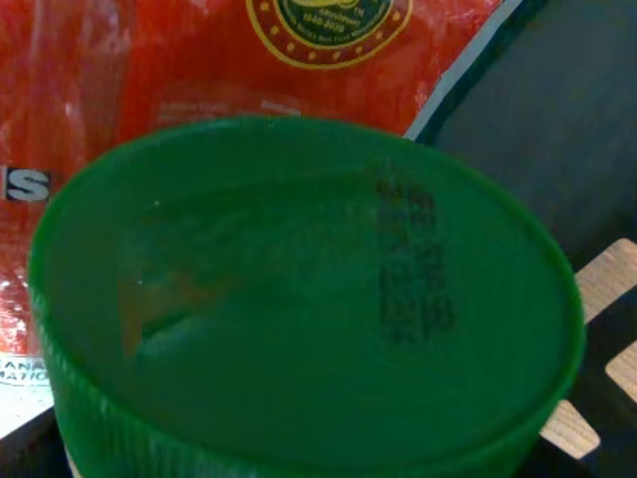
Q: Ranking the spot at pixel column 84, row 443 and the spot at pixel column 535, row 100 by distance from the camera, which comes out farther?
A: the spot at pixel column 535, row 100
Q: Tell me the distance between the camera and the spot at pixel column 628, row 374.
A: 11.3 centimeters
Q: Let me know the depth of the spot at pixel column 630, row 295.
A: 12.1 centimeters
Q: Can you tell how far the spot at pixel column 535, row 54 is from the camera?
A: 11.9 centimeters
Q: camera to the spot at pixel column 594, row 373 distance pls
A: 11.7 centimeters
Q: Report the depth value at the spot at pixel column 514, row 78.
A: 12.1 centimeters
Q: Not the pixel distance, the real one: how far is the spot at pixel column 630, row 295 from the spot at pixel column 594, row 373?
A: 2.0 centimeters
